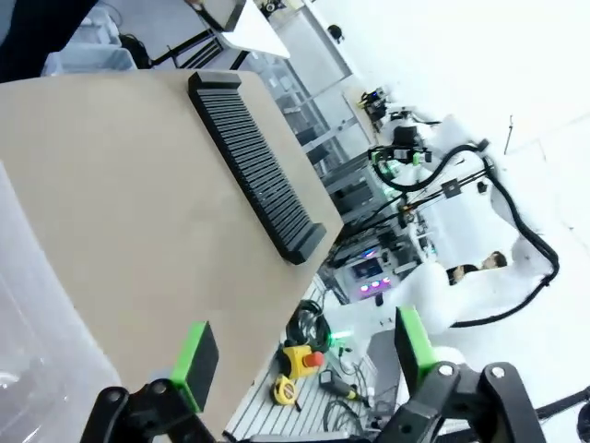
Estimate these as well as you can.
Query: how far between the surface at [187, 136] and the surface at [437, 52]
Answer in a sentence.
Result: It's about 3.78 m.
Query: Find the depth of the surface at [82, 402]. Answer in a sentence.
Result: I'd estimate 0.28 m.
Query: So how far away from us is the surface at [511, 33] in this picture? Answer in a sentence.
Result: It's about 2.85 m away.
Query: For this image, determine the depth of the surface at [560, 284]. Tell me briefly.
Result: Somewhere near 2.80 m.
